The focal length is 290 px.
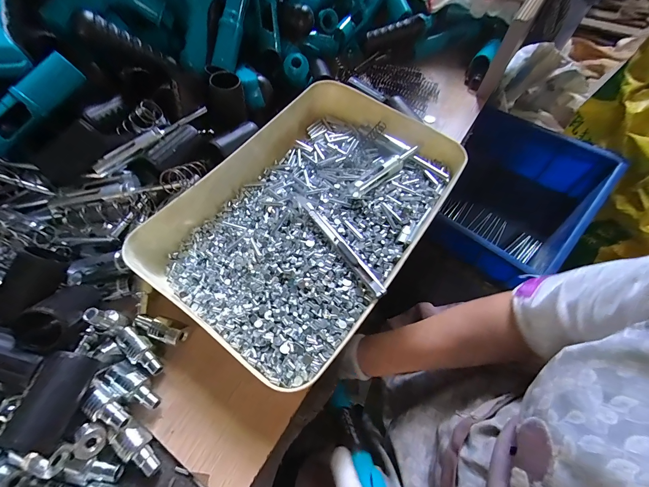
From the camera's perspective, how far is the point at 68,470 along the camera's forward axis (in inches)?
8.62

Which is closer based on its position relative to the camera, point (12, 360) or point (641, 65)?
point (12, 360)

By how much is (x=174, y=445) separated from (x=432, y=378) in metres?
0.332

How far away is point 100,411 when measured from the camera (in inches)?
8.93

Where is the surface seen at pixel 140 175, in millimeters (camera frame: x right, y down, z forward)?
(-209, -78, 327)

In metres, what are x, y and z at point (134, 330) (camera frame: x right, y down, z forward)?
(-0.178, 0.082, 0.269)

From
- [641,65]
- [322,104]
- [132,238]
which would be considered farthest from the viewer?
[641,65]

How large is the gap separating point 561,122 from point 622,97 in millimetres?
267

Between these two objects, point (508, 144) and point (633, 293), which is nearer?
point (633, 293)

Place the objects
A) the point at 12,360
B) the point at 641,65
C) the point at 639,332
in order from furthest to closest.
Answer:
the point at 641,65 > the point at 12,360 > the point at 639,332

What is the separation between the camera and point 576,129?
2.213 feet

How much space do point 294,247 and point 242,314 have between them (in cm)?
7.9

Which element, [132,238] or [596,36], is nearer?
[132,238]

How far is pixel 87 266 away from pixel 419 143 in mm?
390

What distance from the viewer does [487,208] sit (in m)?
0.671

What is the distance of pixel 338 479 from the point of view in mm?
272

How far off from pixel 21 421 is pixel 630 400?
0.382 meters

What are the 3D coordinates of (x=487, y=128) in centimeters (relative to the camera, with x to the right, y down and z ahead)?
(34.6, -24.4, 61.0)

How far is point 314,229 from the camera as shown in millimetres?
294

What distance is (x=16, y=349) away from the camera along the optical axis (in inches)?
8.52

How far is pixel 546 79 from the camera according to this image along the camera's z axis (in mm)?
758

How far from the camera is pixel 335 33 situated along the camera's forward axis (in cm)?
45.8

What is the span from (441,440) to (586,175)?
0.579 m
